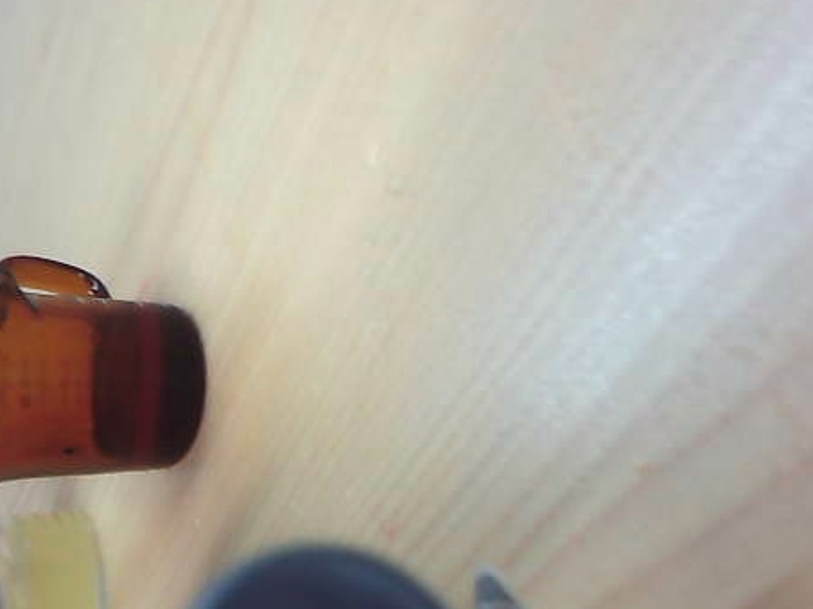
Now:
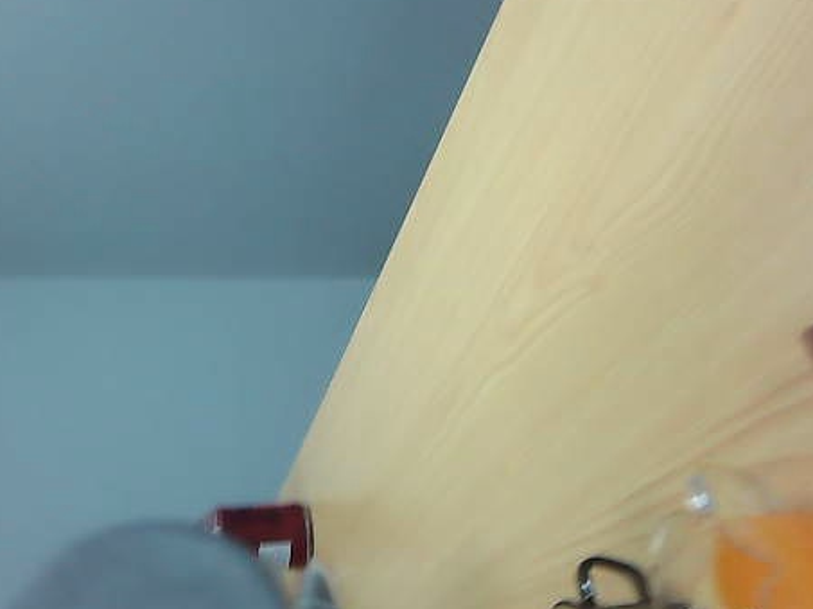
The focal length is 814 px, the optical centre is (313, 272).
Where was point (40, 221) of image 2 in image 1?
out of view
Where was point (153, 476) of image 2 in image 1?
out of view
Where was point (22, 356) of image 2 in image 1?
out of view
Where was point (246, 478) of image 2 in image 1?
out of view
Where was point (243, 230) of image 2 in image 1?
out of view
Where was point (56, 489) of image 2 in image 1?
out of view
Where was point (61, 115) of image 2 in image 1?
out of view
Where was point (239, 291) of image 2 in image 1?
out of view
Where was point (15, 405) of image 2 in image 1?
out of view
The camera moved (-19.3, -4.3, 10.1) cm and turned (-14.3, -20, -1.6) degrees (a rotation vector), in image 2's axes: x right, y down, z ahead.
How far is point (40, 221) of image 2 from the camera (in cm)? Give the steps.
Match in image 1: out of view, so can't triangulate
Estimated depth ≈ 229.0 cm
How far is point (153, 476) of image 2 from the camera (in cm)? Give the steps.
Match in image 1: out of view, so can't triangulate
Estimated depth ≈ 218.1 cm
